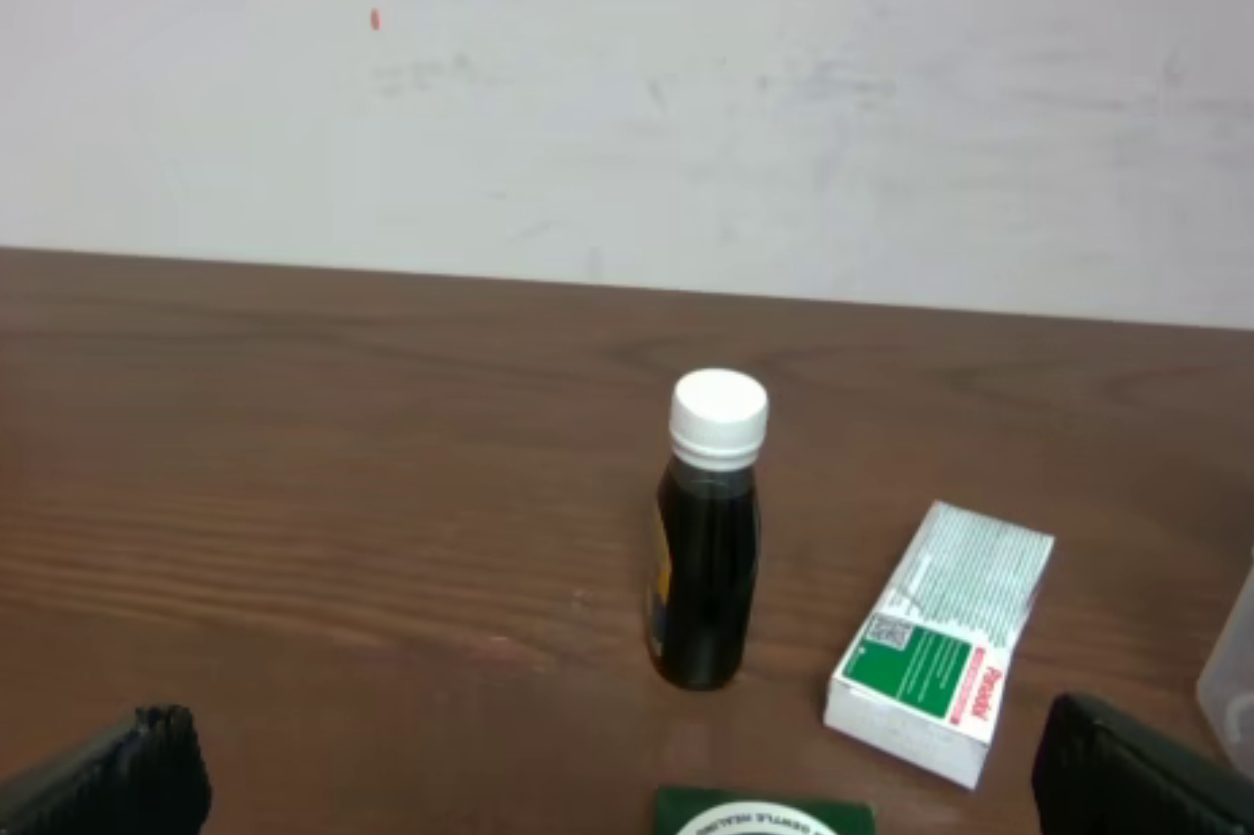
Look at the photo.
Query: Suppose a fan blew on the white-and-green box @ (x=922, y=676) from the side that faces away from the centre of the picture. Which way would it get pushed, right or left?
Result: left
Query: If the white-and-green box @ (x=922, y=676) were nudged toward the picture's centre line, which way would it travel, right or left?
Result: left
